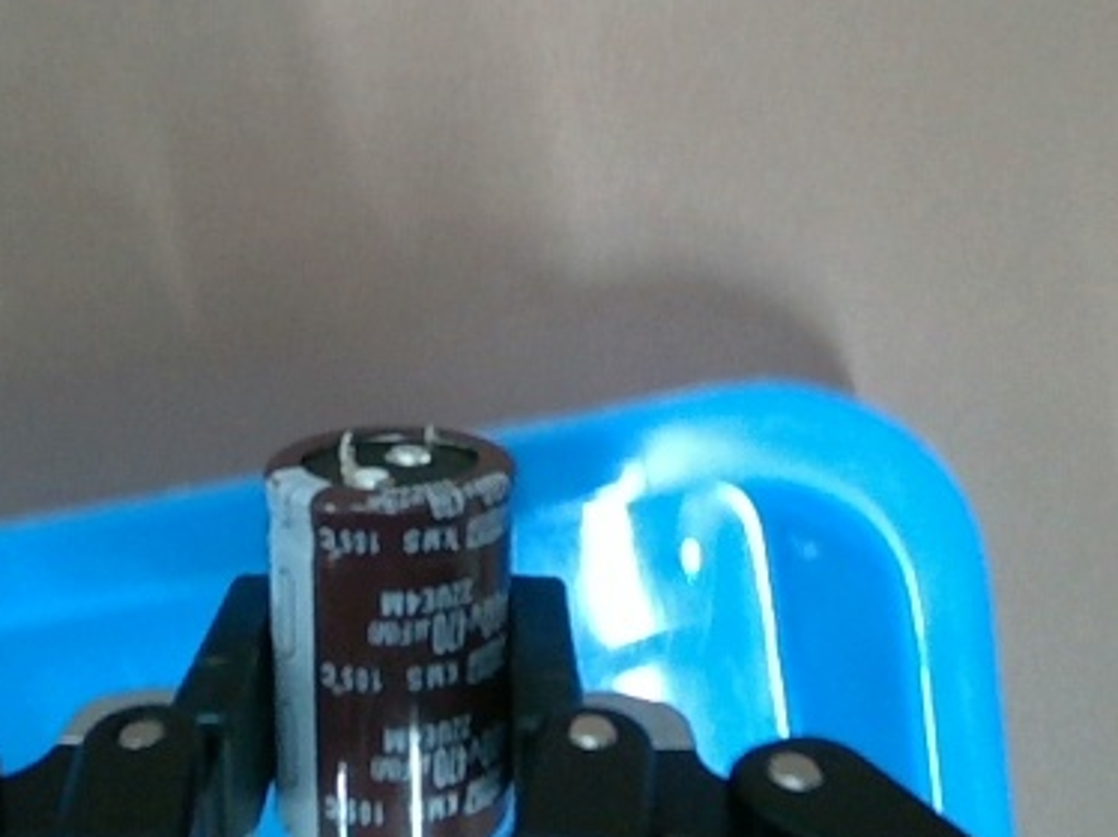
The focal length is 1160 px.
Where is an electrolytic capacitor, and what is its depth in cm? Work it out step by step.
Position in the image: (393, 656)
Opposite edges: (273, 653), (506, 653)
Apparent size = 506 - 273 = 233 px
Physical size: about 2.7 cm
Depth = focal length * physical size / apparent size = 1160 * 2.7 / 233 = 13.4 cm
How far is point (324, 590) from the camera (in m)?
0.13
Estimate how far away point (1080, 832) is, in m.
0.21
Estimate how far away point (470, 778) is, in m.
0.13
